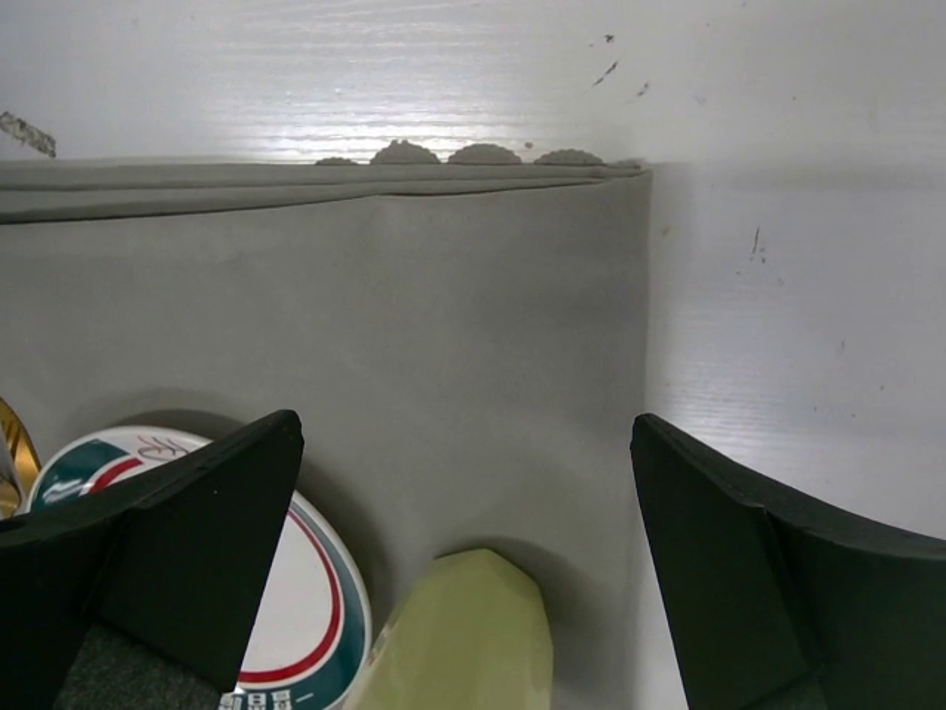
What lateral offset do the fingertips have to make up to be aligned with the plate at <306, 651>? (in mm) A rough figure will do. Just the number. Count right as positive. -97
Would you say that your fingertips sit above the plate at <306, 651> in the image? yes
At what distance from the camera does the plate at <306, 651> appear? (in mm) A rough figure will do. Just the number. 330
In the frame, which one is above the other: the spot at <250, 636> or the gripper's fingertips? the gripper's fingertips
